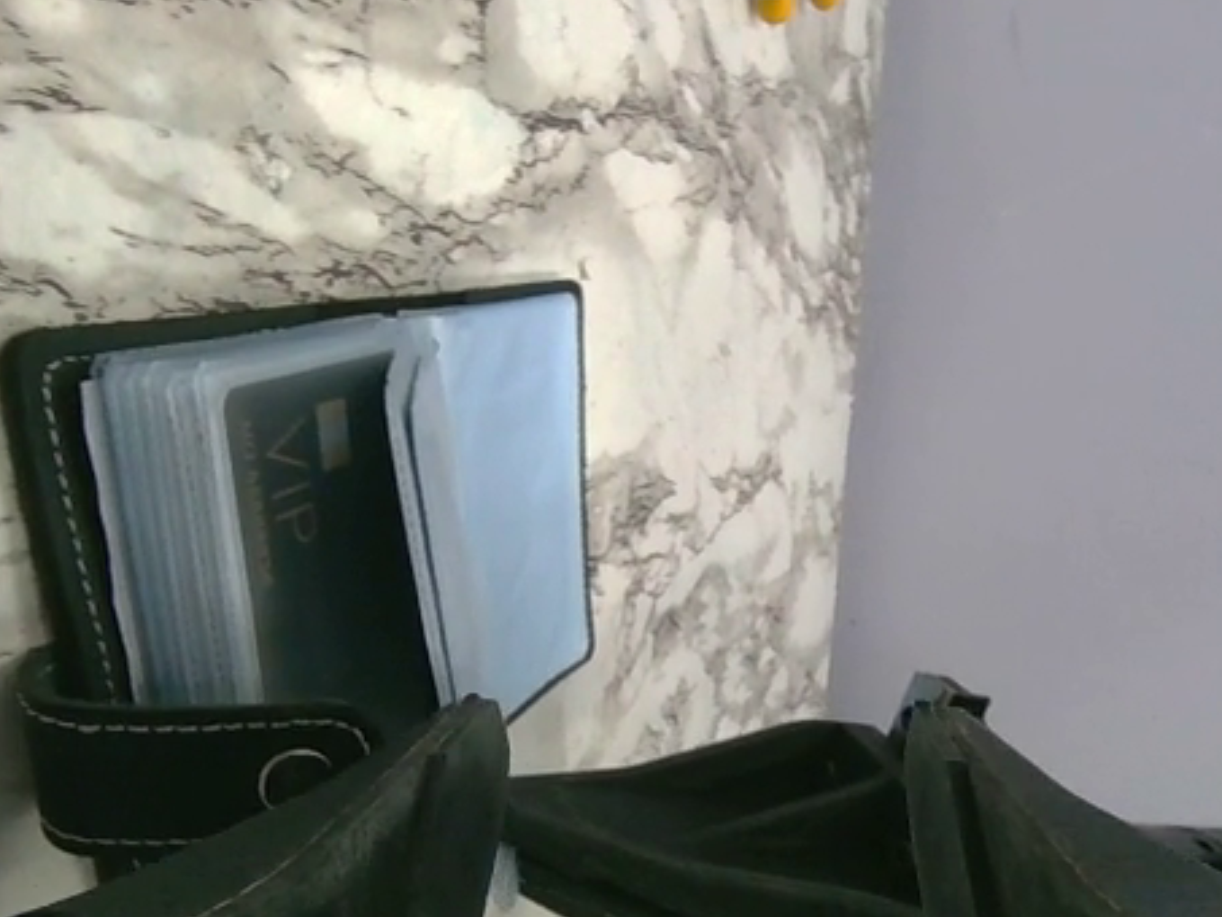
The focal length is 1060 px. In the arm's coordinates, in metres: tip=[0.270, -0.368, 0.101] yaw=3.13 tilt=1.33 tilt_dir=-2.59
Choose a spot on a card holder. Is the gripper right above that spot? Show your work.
Card holder: pixel (138, 783)
Spot straight below the gripper: (289, 676)
Gap right in the image ≈ -0.033 m
Gap up in the image ≈ -0.002 m
Image right, in the arm's axes = (cos(yaw), sin(yaw)) = (cos(3.13), sin(3.13)) = (-1.000, 0.012)
Image up, in the arm's axes = (-sin(yaw), cos(yaw)) = (-0.012, -1.000)
Move = gap right × image right + gap up × image up = -0.033 × (-1.000, 0.012) + (-0.002) × (-0.012, -1.000) = (0.033, 0.002) m
Target = tip + move = (0.270, -0.368) + (0.033, 0.002) = (0.303, -0.366) m
Distance to move = √(0.033² + 0.002²) = 0.033 m
Lined up (within 0.02 m)? 0.033 ≥ 0.02, so no
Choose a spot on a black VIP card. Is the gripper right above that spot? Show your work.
Black VIP card: pixel (306, 435)
Spot straight below the gripper: (289, 676)
Gap right in the image ≈ 0.012 m
Gap up in the image ≈ 0.036 m
Image right, in the arm's axes = (cos(yaw), sin(yaw)) = (cos(3.13), sin(3.13)) = (-1.000, 0.012)
Image up, in the arm's axes = (-sin(yaw), cos(yaw)) = (-0.012, -1.000)
Move = gap right × image right + gap up × image up = 0.012 × (-1.000, 0.012) + 0.036 × (-0.012, -1.000) = (-0.012, -0.036) m
Target = tip + move = (0.270, -0.368) + (-0.012, -0.036) = (0.258, -0.404) m
Distance to move = √((-0.012)² + (-0.036)²) = 0.038 m
Lined up (within 0.02 m)? 0.038 ≥ 0.02, so no
